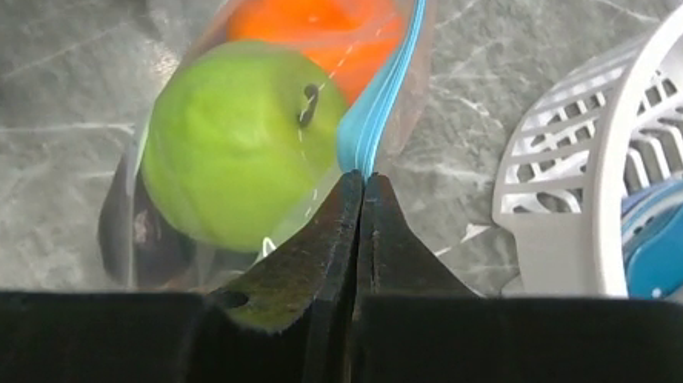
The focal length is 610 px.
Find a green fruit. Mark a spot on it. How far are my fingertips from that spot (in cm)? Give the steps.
Where the fingertips would meet: pixel (364, 187), depth ≈ 14.9 cm
Green fruit: pixel (242, 123), depth ≈ 20.1 cm
Forward = object depth - fingertip depth = 20.1 - 14.9 = 5.2 cm
Right of the fingertips ≈ -4.2 cm
Down from the fingertips ≈ -1.5 cm
Straight-line distance = √(forward² + right² + down²) = √(5.2² + (-4.2)² + (-1.5)²) = 6.9 cm
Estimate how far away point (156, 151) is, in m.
0.210
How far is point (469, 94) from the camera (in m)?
0.468
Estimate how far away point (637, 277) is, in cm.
39.4
